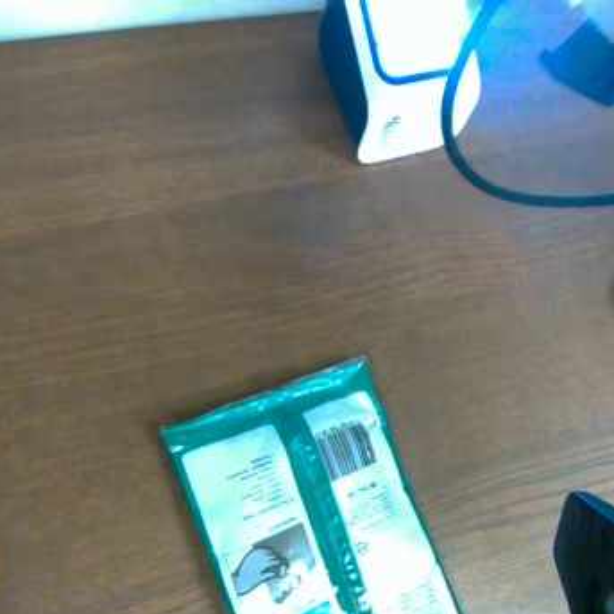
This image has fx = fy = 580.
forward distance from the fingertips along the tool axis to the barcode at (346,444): 227mm.
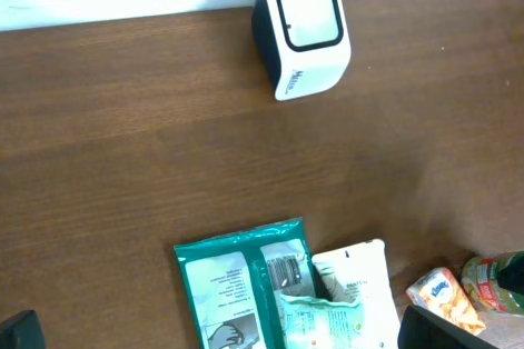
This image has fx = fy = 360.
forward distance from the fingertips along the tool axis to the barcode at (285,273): 233mm.
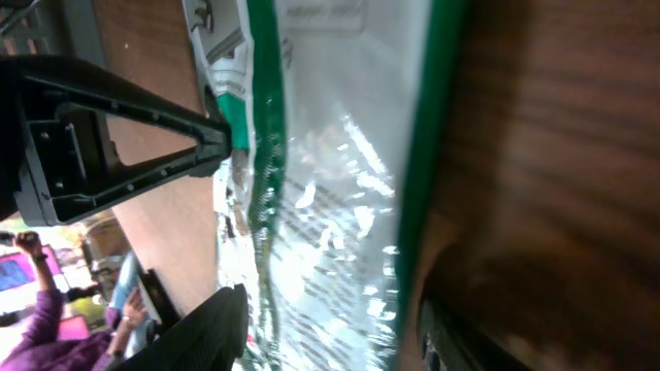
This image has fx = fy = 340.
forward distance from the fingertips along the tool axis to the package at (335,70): 20mm.
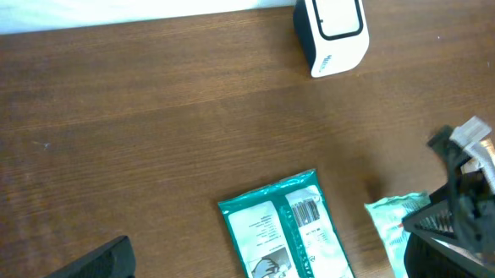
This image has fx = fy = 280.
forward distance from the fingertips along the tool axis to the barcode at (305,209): 226mm.
